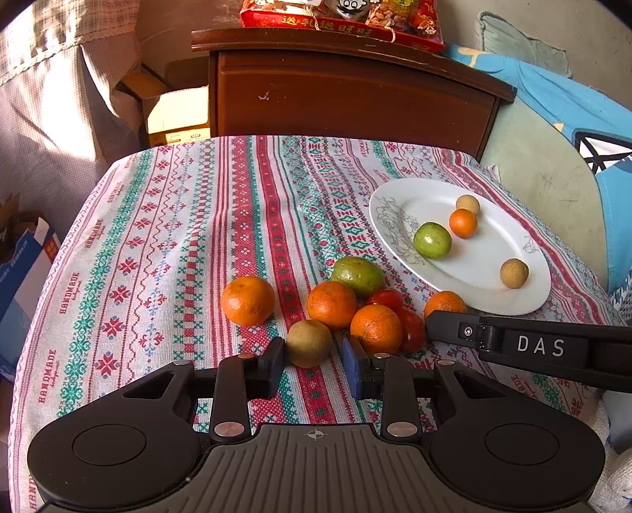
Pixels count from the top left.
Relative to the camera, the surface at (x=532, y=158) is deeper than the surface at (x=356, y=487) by 30.1 cm.
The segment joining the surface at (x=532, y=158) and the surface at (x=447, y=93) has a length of 16.7 cm.
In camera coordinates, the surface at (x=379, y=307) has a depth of 16.8 cm.
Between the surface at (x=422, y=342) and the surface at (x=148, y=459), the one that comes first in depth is the surface at (x=148, y=459).
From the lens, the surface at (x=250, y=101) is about 33.5 cm away.
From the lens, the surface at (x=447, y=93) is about 35.6 cm away.
